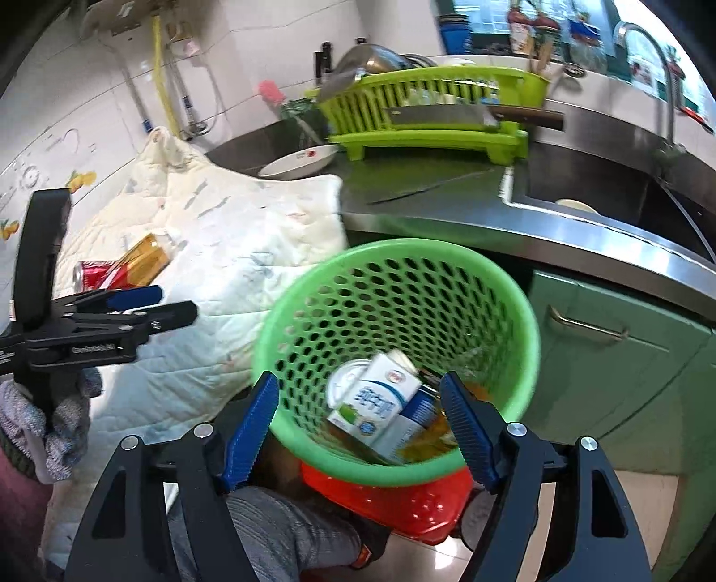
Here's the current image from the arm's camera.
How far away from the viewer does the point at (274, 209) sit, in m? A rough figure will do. Relative to the camera, the point at (274, 209) sits at a depth of 0.39 metres.
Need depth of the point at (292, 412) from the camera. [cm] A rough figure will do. The camera is separated from the point at (292, 412) by 24 centimetres.
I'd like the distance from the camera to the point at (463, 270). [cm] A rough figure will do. In this image, the depth of the point at (463, 270) is roughly 30 centimetres.
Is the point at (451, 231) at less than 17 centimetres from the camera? nope
